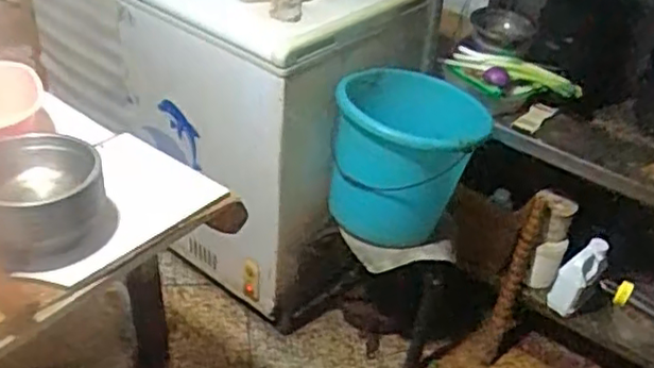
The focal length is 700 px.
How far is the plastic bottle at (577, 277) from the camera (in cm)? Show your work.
Edge pixels: (547, 306), (609, 245)
True size ≈ 21.9 cm
Apparent size = √((609 - 547)² + (306 - 245)²) = 87 px
Distance = focal length × true size / apparent size = 700 × 21.9 / 87 = 176.2 cm
